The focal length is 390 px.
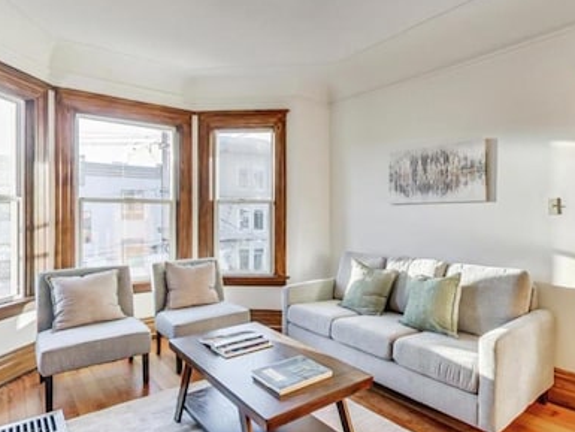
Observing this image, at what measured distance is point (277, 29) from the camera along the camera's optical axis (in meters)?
3.24

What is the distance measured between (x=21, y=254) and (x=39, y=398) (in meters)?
1.25

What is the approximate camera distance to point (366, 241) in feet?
13.0

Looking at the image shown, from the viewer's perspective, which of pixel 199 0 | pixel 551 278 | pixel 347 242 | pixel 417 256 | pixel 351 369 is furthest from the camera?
pixel 347 242

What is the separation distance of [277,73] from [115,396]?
3.22 m

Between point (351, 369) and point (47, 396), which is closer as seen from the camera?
point (351, 369)

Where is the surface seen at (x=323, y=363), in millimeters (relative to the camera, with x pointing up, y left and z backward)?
(-778, -204, -2060)

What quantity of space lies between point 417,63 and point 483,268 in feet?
6.03

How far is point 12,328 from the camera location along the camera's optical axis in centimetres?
348

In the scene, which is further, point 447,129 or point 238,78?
point 238,78

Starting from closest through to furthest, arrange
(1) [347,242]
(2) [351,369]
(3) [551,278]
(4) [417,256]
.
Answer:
1. (2) [351,369]
2. (3) [551,278]
3. (4) [417,256]
4. (1) [347,242]

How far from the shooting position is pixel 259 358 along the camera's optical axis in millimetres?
2259

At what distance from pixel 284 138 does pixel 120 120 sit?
1.63 metres

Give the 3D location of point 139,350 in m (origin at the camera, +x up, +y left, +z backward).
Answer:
(-0.96, 1.02, -3.02)

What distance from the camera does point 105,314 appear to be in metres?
3.28

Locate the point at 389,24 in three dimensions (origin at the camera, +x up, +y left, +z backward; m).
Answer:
(1.49, -0.81, -2.98)

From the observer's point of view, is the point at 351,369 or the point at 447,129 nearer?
the point at 351,369

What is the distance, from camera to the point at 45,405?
2.83m

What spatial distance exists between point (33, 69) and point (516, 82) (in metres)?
3.90

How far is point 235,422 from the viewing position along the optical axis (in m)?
2.27

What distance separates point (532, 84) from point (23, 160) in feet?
13.5

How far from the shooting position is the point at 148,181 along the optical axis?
14.6ft

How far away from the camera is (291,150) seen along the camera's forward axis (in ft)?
14.3
